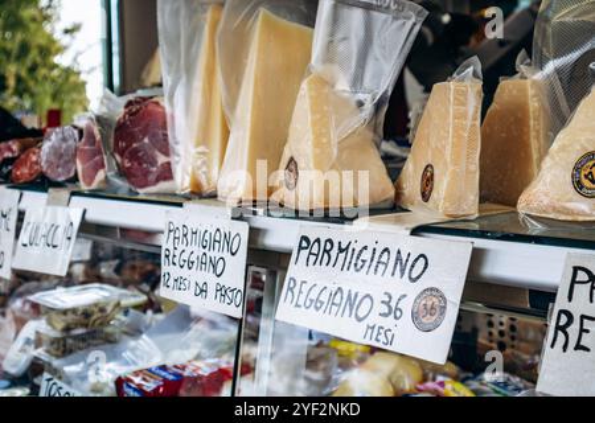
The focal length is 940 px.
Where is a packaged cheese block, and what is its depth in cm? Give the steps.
Position in the image: (265, 107)
Endpoints: (238, 201), (286, 20)
Size in the image = √((286 − 238)² + (201 − 20)²) = 187 px
Physical size ≈ 24.0 cm
Distance = focal length × physical size / size in the image = 940 × 24.0 / 187 = 120.6 cm
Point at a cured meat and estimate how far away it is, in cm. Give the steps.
Position in the image: (144, 147)
Endpoints: (136, 98), (151, 192)
Size in the image = √((151 − 136)² + (192 − 98)²) = 95 px
Physical size ≈ 13.7 cm
Distance = focal length × physical size / size in the image = 940 × 13.7 / 95 = 135.6 cm
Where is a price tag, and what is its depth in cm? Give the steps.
Position in the image: (377, 288)
Endpoints: (286, 278), (459, 300)
Size in the image = √((459 − 286)² + (300 − 278)²) = 174 px
Physical size ≈ 17.7 cm
Distance = focal length × physical size / size in the image = 940 × 17.7 / 174 = 95.6 cm
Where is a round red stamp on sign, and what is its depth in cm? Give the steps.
Position in the image: (429, 309)
Endpoints: (422, 331), (436, 288)
Size in the image = √((436 − 422)² + (331 − 288)²) = 45 px
Physical size ≈ 4.3 cm
Distance = focal length × physical size / size in the image = 940 × 4.3 / 45 = 89.8 cm
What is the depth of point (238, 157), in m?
1.189
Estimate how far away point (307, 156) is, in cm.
108.0
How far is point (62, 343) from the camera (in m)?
1.693
